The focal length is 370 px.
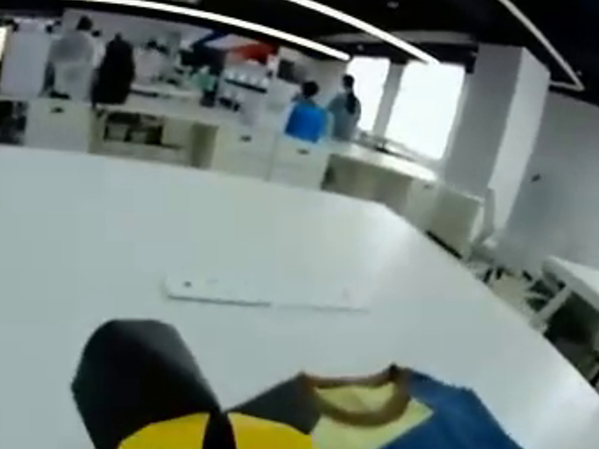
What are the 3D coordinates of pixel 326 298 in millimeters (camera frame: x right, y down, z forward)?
(39, 101, 511)

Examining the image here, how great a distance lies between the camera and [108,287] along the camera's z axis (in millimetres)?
370

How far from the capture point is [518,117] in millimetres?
3569

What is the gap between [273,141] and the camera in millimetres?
2336

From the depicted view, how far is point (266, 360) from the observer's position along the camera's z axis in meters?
0.351

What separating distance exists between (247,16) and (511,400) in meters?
6.351

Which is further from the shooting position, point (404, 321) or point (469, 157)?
point (469, 157)

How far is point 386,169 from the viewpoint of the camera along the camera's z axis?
2.782 m

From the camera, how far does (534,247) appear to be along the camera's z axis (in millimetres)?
3849

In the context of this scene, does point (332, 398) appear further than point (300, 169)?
No

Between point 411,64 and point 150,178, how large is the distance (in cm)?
587.4

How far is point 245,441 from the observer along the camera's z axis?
3.64 inches

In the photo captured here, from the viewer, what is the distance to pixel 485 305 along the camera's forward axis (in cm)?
69.2

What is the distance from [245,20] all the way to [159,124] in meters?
2.615

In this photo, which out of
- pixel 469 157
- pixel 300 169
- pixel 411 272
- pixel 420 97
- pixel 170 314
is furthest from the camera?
pixel 420 97

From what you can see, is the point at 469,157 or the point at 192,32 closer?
the point at 469,157

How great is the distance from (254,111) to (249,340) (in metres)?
2.216

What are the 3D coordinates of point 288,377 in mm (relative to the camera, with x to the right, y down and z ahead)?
(-7, 144, 336)

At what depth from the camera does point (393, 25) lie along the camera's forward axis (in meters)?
4.750

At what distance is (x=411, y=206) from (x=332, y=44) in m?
4.441

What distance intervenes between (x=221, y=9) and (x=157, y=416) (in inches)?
251.01

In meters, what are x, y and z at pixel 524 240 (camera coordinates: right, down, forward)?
(2.781, 0.111, 3.989)

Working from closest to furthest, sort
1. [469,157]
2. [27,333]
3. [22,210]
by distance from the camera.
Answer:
[27,333], [22,210], [469,157]
